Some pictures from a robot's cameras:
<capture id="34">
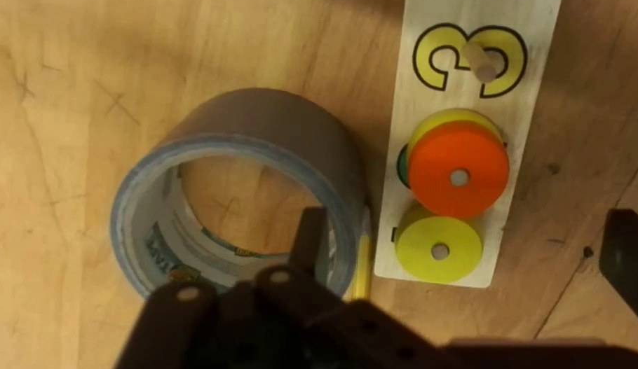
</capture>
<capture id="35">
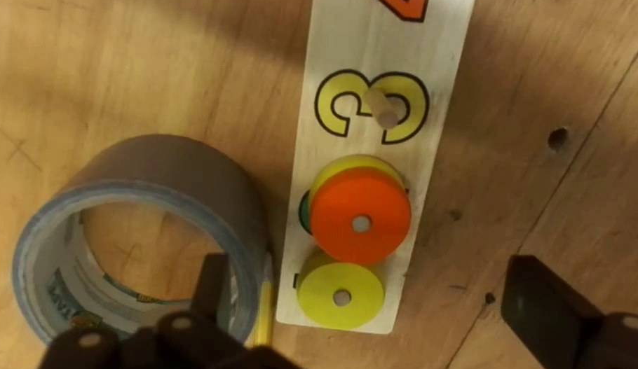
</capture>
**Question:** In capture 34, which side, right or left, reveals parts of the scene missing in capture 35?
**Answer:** Left

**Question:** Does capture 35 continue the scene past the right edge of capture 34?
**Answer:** Yes

